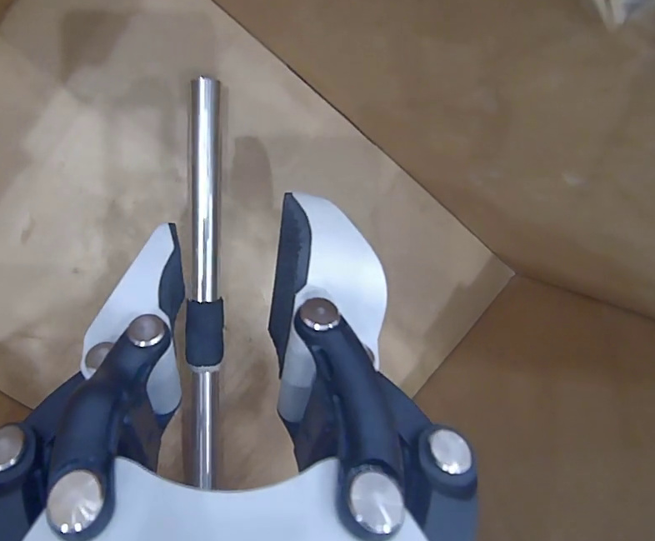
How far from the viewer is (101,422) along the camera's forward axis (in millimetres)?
72

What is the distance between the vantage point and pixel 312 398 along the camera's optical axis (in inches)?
3.59

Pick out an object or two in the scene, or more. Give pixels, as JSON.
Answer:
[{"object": "metal rod", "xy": [206, 160]}]

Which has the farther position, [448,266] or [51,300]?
[448,266]

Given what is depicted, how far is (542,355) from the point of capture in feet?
0.808

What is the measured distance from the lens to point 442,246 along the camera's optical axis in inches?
10.70

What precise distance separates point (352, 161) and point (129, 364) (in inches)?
7.26

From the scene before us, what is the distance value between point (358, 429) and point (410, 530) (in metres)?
0.017

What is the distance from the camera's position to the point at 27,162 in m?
0.175

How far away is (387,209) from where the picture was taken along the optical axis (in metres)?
0.253

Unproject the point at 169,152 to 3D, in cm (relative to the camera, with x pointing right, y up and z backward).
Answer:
(-8.4, 6.0, -20.0)

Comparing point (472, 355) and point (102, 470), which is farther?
point (472, 355)

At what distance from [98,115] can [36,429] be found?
0.542 feet

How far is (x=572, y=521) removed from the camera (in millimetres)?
187

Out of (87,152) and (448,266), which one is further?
(448,266)

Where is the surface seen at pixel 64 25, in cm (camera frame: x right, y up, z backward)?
(-13.1, 12.0, -16.5)

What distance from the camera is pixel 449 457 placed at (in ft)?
0.295

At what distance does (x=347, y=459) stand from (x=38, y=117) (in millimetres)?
205
